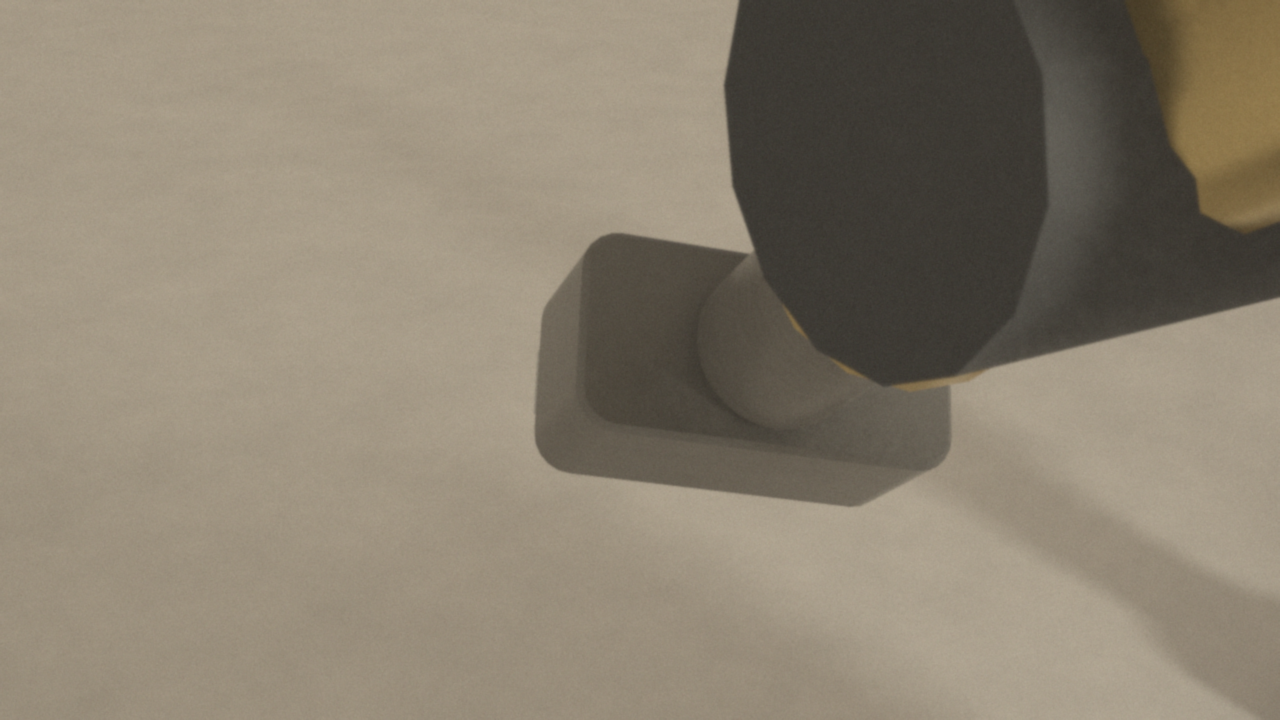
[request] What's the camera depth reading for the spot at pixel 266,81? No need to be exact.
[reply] About 65 inches.
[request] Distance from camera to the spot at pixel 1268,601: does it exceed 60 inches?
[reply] No.
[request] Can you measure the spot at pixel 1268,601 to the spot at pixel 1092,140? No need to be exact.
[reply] About 21 inches.
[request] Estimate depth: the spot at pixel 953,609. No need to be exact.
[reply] About 28 inches.
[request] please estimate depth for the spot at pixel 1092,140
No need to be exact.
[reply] About 10 inches.
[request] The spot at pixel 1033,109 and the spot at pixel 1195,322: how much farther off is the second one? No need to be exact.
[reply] About 32 inches.
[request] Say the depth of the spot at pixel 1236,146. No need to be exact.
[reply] About 10 inches.
